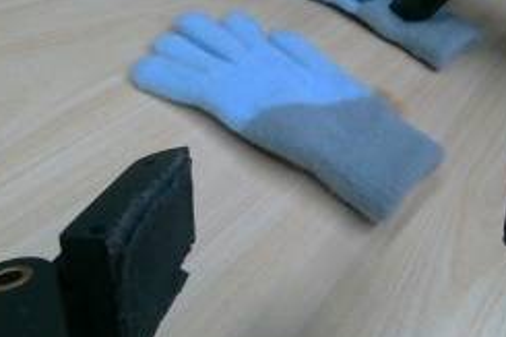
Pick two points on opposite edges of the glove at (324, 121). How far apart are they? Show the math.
Real size ≈ 13.0 cm
Opposite edges: (171, 34), (422, 177)
Size in the image = √((422 - 171)² + (177 - 34)²) = 289 px
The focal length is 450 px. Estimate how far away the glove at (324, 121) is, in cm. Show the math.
Distance from the camera = focal length · real size / size in the image = 450 · 13.0 / 289 = 20.2 cm
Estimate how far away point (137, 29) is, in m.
0.212
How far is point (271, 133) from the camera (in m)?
0.174
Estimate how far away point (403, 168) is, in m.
0.177
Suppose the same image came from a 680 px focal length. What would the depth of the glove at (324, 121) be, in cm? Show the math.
Distance from the camera = focal length · real size / size in the image = 680 · 13.0 / 289 = 30.6 cm
